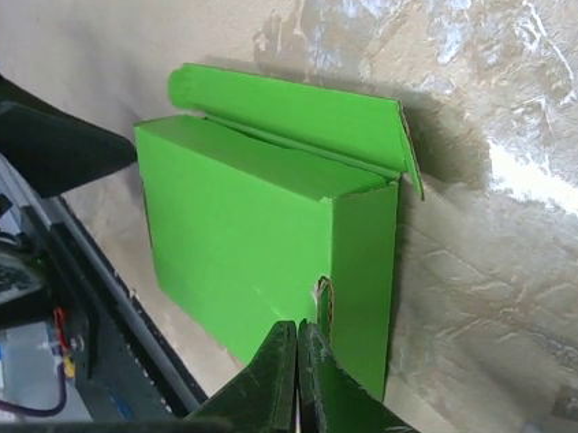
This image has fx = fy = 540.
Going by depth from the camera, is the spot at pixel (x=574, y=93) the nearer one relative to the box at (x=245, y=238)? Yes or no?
Yes.
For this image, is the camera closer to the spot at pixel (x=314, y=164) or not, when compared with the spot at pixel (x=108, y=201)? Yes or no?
Yes.
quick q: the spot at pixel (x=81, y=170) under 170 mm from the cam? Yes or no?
No.
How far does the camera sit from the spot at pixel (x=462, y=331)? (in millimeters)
150
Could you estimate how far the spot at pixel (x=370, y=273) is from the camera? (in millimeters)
157
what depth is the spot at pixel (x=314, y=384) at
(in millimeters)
93
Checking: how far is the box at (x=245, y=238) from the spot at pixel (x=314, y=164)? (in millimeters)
34
